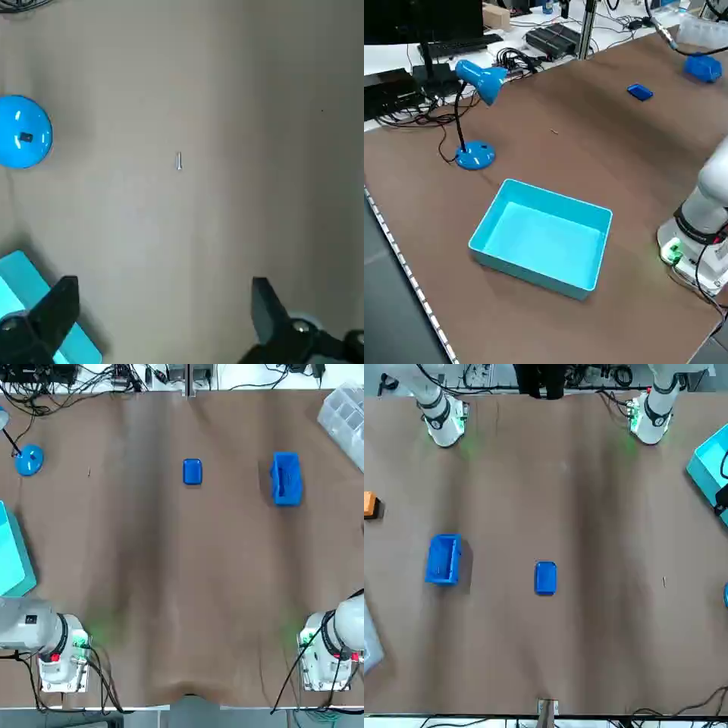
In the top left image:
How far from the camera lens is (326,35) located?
1.804ft

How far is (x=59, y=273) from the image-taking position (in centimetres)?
62.1

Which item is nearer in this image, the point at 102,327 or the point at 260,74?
the point at 260,74

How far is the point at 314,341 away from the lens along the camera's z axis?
8.8 centimetres

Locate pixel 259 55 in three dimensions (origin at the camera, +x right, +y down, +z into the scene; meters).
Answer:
(0.147, -0.239, 0.556)

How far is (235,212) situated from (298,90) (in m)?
0.27

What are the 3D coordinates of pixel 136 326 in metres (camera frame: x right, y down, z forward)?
(-0.100, 0.316, 0.636)

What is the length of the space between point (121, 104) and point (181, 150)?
145mm

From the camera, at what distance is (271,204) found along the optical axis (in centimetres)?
59.5

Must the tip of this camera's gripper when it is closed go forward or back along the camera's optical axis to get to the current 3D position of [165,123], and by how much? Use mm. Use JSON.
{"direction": "forward", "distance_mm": 420}

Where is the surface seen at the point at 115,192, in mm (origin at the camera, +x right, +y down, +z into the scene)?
(-134, 21, 595)

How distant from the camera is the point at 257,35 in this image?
21.70 inches

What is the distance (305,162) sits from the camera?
0.58m

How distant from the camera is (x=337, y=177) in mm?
586

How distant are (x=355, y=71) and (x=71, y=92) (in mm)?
546

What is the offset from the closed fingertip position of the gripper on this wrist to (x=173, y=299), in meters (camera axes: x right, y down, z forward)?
(-0.011, 0.198, 0.470)

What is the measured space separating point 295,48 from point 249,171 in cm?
24.7

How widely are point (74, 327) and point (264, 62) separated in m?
0.66

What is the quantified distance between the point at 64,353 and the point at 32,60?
555 mm

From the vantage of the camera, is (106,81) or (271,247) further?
(271,247)

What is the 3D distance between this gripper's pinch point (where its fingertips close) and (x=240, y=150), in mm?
458

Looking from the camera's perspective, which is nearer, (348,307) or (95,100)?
(95,100)

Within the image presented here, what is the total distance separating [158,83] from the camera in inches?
22.26

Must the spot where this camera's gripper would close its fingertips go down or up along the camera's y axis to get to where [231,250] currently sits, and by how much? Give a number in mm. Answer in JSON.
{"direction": "down", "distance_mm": 90}

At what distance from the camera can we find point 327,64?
55.7 cm
